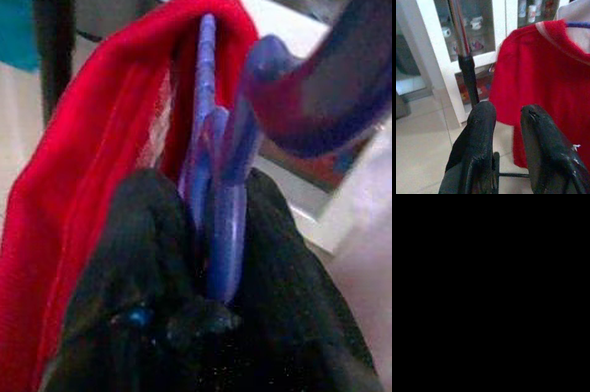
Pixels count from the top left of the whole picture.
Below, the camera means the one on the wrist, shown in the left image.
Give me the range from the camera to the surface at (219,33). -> 14.3cm
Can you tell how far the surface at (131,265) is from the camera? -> 6.1cm
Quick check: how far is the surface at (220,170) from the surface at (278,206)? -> 1.2cm
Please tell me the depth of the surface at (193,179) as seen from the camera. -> 8.0cm
